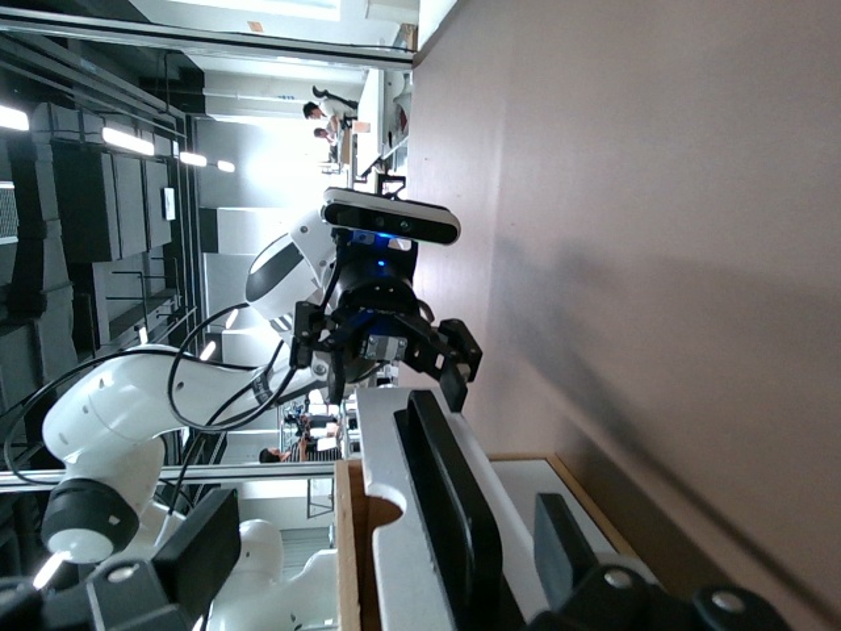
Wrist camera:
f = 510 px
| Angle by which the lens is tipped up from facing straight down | 80° |
